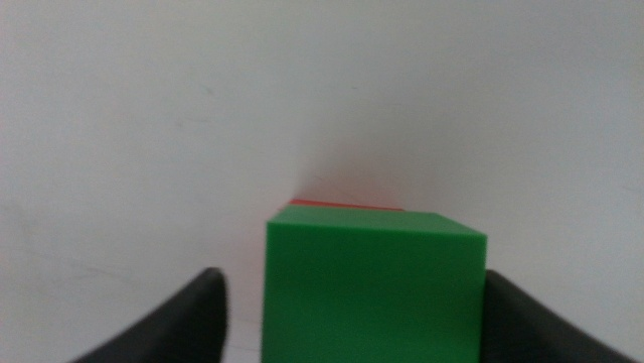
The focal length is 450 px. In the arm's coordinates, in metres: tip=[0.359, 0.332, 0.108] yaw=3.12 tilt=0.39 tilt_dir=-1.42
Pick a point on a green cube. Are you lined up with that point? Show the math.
Green cube: at (376, 271)
Going straight down, the gripper lands at: (347, 302)
Error right in the picture ≈ 0.008 m
Error up in the picture ≈ 0.008 m
Picture right, in the arm's axes = (cos(yaw), sin(yaw)) = (cos(3.12), sin(3.12)) = (-1.000, 0.022)
Picture up, in the arm's axes = (-sin(yaw), cos(yaw)) = (-0.022, -1.000)
Move = error right · picture right + error up · picture up = 0.008 · (-1.000, 0.022) + 0.008 · (-0.022, -1.000) = (-0.008, -0.008) m
New position = tip + move = (0.359, 0.332) + (-0.008, -0.008) = (0.351, 0.324) m
Distance to move = √((-0.008)² + (-0.008)²) = 0.011 m
Lined up (within 0.02 m)? 0.011 < 0.02, so yes
